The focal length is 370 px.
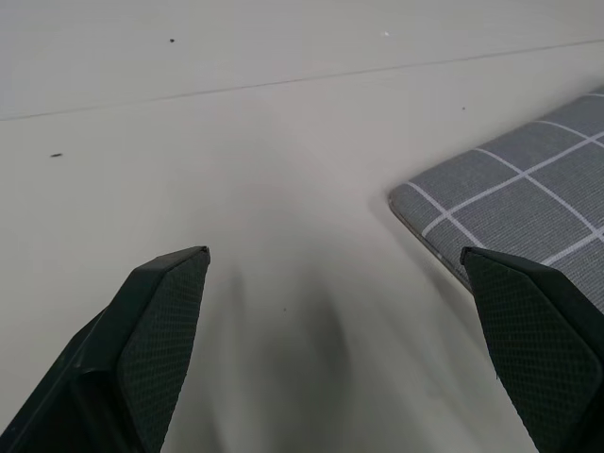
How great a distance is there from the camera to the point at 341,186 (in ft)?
0.55

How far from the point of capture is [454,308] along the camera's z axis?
130 mm

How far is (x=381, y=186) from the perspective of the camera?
0.554 feet

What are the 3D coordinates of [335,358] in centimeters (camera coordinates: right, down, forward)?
(1.0, 4.0, 11.7)

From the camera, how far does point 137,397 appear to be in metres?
0.06

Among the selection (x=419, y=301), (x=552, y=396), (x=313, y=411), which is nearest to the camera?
(x=552, y=396)

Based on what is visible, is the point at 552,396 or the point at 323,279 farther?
the point at 323,279

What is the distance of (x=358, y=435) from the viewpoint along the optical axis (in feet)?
0.34

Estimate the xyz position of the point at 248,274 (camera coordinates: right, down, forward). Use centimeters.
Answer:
(-1.9, 1.6, 13.4)

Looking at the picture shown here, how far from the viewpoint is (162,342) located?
0.234 feet

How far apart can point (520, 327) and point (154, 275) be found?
7.4cm

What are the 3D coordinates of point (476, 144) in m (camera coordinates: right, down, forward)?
(0.090, -0.044, 0.193)

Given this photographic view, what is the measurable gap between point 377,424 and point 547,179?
0.409ft

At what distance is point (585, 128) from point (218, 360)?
20.0 centimetres

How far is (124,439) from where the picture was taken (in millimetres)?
61

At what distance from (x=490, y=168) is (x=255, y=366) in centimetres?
12.8

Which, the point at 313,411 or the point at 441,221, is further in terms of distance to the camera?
the point at 441,221

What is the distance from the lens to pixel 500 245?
0.446 feet

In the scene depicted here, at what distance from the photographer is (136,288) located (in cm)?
7.0

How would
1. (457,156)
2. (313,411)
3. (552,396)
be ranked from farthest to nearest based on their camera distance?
(457,156) → (313,411) → (552,396)

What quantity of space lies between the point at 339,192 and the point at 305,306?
58 mm

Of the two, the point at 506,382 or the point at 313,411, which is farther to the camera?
the point at 313,411
